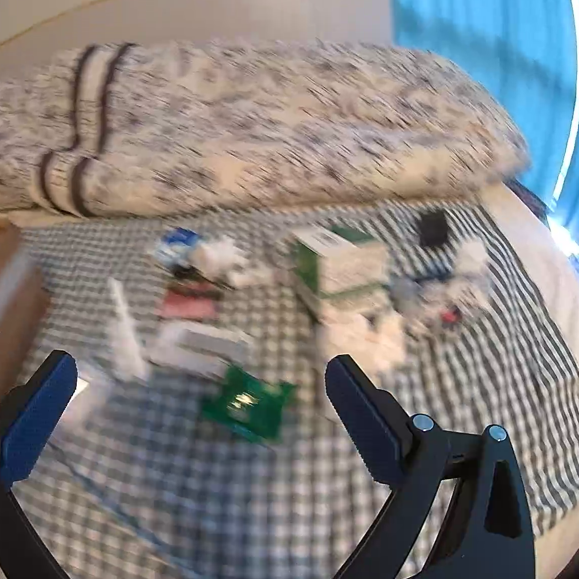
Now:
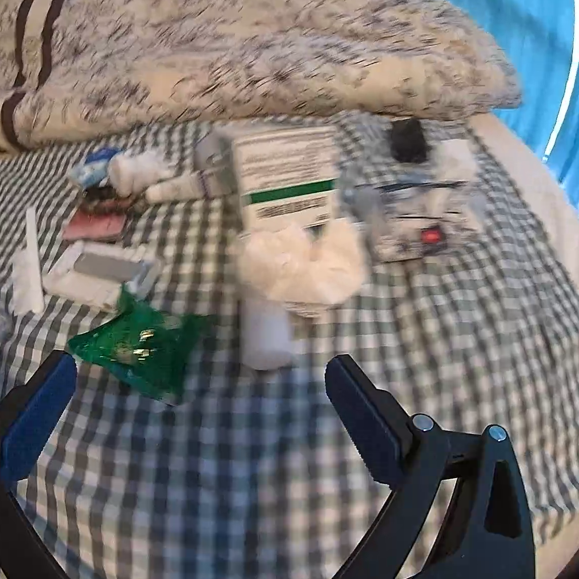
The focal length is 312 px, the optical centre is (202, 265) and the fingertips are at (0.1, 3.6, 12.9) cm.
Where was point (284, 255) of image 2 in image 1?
[354, 340]
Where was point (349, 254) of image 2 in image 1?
[394, 336]
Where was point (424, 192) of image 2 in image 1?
[445, 283]
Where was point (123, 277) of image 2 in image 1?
[223, 353]
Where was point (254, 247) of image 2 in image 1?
[330, 333]
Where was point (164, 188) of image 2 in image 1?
[244, 275]
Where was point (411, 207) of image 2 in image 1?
[436, 295]
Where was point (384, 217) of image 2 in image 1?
[416, 303]
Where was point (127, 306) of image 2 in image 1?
[234, 376]
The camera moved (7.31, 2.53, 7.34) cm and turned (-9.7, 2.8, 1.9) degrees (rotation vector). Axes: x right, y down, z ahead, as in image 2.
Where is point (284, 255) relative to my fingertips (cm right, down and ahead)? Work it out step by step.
Match in image 1: (354, 340)
Lens distortion: too large to triangulate
Depth ≈ 18.4 cm
Right of the camera ≈ 5.0 cm
Down from the camera ≈ -0.6 cm
From the fingertips = (right, down, depth) - fingertips = (5.0, -0.6, 18.4) - (0.1, 3.6, 12.9) = (4.9, -4.2, 5.5) cm
Would closing now pinch that exact spot? no
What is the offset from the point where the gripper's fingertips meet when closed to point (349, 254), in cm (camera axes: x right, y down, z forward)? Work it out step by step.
Match in image 1: (394, 336)
Lens distortion: too large to triangulate
Depth ≈ 18.6 cm
Right of the camera ≈ 9.6 cm
Down from the camera ≈ -0.7 cm
From the fingertips = (right, down, depth) - fingertips = (9.6, -0.7, 18.6) - (0.1, 3.6, 12.9) = (9.5, -4.3, 5.7) cm
Would closing now pinch that exact spot? no
